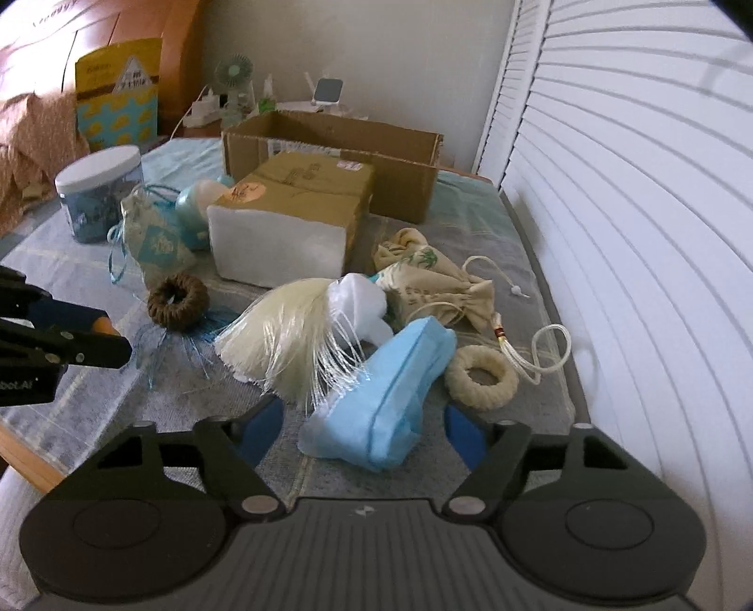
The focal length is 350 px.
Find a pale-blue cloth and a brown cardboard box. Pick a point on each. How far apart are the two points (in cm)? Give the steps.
Pale-blue cloth: pixel (370, 427), depth ≈ 13.7 cm
Brown cardboard box: pixel (343, 138), depth ≈ 40.6 cm
Difference in the image plane ≈ 28.1 cm
Depth difference = 40.6 − 13.7 = 26.9 cm
Total distance = √(difference in the image plane² + depth difference²) = √(28.1² + 26.9²) = 38.9 cm
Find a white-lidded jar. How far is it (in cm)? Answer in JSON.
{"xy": [92, 185], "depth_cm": 23.2}
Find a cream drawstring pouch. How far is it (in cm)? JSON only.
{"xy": [417, 277], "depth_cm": 20.9}
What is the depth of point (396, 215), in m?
0.330
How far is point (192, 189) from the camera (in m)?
0.231
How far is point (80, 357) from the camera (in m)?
0.132
